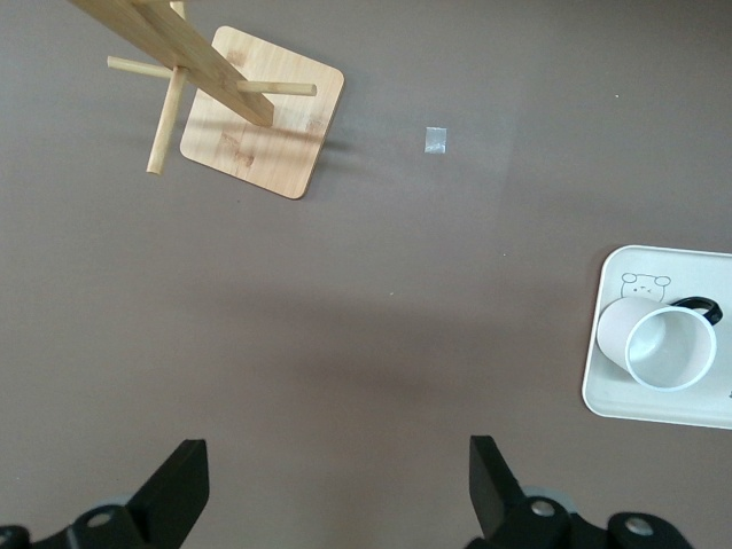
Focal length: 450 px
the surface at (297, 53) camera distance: 52.7 cm
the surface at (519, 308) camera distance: 55.2 cm
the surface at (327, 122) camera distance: 52.7 cm
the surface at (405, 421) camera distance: 57.7 cm
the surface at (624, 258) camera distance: 53.8 cm
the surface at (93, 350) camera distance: 58.6 cm
